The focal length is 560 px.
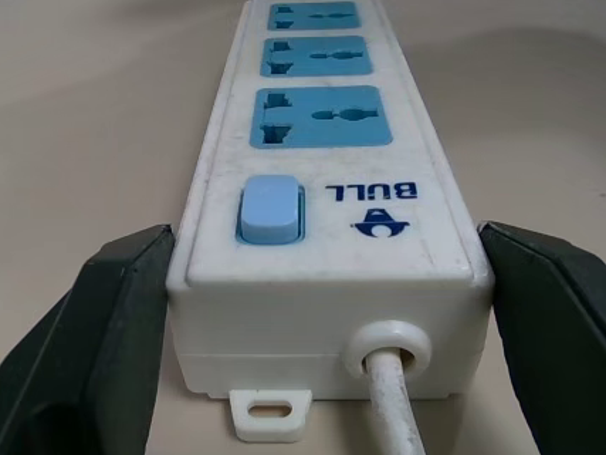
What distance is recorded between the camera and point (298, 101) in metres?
0.14

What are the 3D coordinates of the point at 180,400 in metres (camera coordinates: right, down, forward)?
(-0.024, 0.033, 0.109)

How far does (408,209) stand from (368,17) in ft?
0.38

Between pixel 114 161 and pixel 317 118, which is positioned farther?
pixel 114 161

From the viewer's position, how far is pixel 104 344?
6.5 cm

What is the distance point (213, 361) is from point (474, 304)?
0.05m

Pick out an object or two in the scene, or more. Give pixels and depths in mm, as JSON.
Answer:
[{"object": "pale blue switch", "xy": [271, 208], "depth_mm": 101}]

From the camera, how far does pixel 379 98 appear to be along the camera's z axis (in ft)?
0.47

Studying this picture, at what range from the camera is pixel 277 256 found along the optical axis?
0.10m

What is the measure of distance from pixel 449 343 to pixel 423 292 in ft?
0.04

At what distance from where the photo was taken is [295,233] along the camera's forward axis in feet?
0.32

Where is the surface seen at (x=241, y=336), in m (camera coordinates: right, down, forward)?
(-0.011, 0.019, 0.101)

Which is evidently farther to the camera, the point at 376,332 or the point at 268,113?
the point at 268,113

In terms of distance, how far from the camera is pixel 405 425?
90 mm

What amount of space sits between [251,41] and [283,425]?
4.93 inches

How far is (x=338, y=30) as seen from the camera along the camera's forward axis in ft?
0.61

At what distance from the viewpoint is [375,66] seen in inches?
6.28
